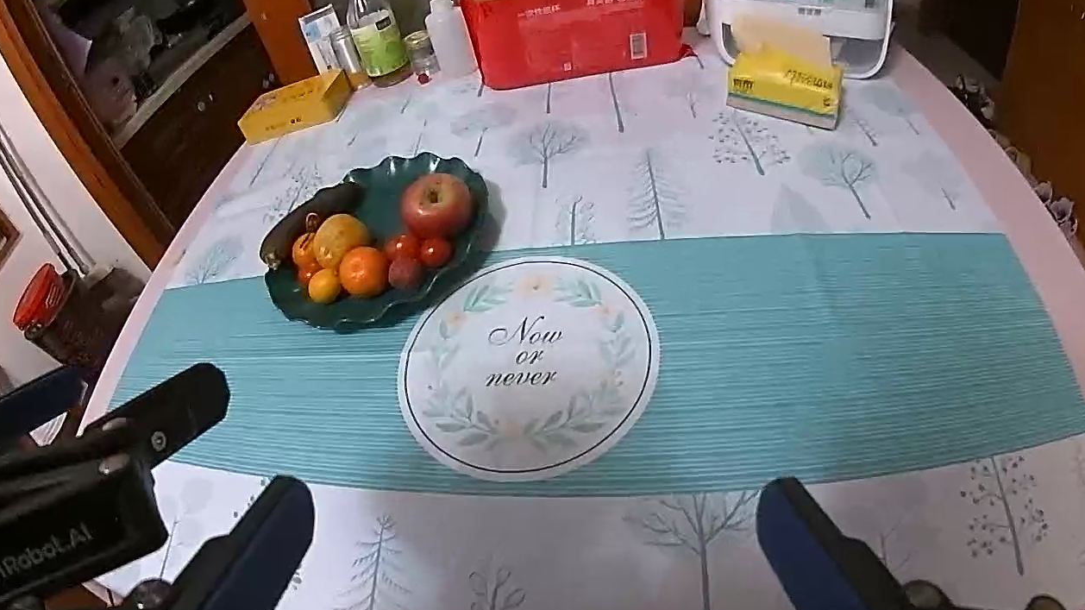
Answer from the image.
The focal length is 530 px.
**Which sideways nudge to the yellow tissue pack at pixel 770,80 is the risky one with the red apple at pixel 435,209 nearby, left or right from the camera's view?**
Left.

**Would shifting the red apple at pixel 435,209 a little to the left in the picture bring it closer to the yellow tissue pack at pixel 770,80 there?**
No.

**Which of the yellow tissue pack at pixel 770,80 or the red apple at pixel 435,209 has the larger y coordinate if y increases upward in the image?**
The yellow tissue pack.

**Calling sorted(objects, key=lambda o: o.y) on pixel coordinates with y pointing down, which is last, the yellow tissue pack at pixel 770,80 or the red apple at pixel 435,209?**
The red apple.

